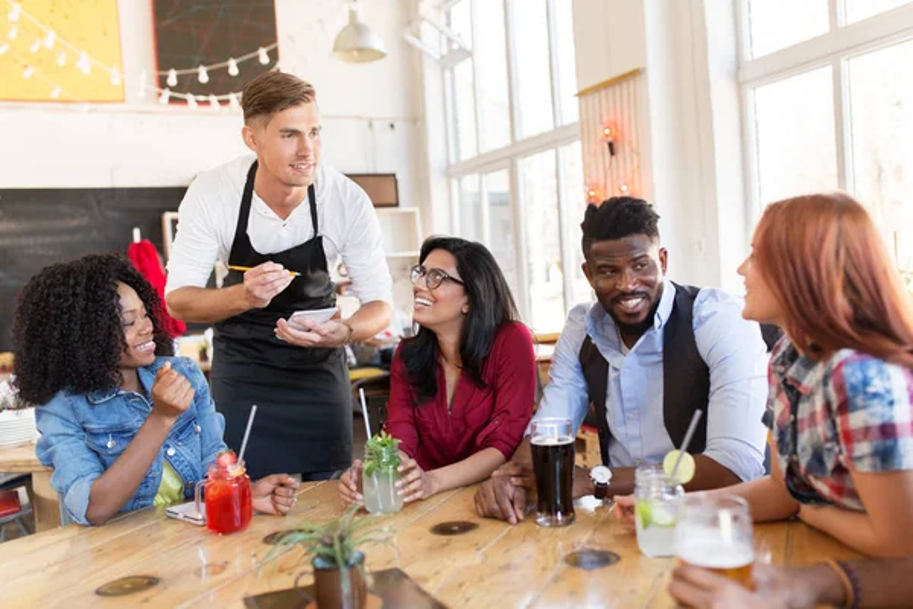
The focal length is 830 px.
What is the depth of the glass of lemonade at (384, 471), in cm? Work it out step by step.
Edges: (381, 430), (384, 513)
Physical size ≈ 17.8 cm
Apparent size = √((384 − 381)² + (513 − 430)²) = 83 px
Depth = focal length × physical size ÷ apparent size = 830 × 17.8 ÷ 83 = 178.0 cm
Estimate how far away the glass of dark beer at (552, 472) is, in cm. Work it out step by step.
Edges: (552, 417), (552, 526)
Physical size ≈ 21.3 cm
Apparent size = 526 − 417 = 109 px
Depth = focal length × physical size ÷ apparent size = 830 × 21.3 ÷ 109 = 162.2 cm
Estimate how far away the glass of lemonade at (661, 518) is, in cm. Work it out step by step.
Edges: (659, 468), (659, 557)
Physical size ≈ 15.1 cm
Apparent size = 557 − 468 = 89 px
Depth = focal length × physical size ÷ apparent size = 830 × 15.1 ÷ 89 = 140.8 cm
